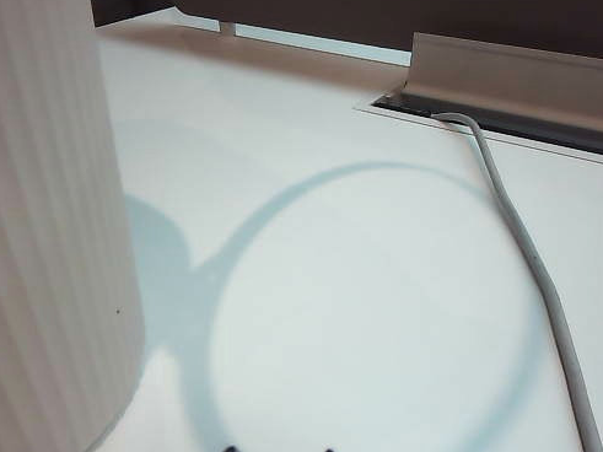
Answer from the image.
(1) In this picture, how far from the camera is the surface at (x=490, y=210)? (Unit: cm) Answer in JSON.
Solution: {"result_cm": 41.3}
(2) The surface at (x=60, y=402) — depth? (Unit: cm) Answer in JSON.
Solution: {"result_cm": 21.3}
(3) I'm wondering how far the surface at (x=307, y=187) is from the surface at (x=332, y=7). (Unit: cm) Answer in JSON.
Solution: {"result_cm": 36.5}
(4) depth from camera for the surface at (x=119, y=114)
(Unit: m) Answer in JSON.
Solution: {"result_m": 0.592}
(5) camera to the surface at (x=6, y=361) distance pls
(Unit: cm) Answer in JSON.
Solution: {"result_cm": 18.6}
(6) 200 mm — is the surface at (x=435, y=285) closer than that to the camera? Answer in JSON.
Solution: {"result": false}
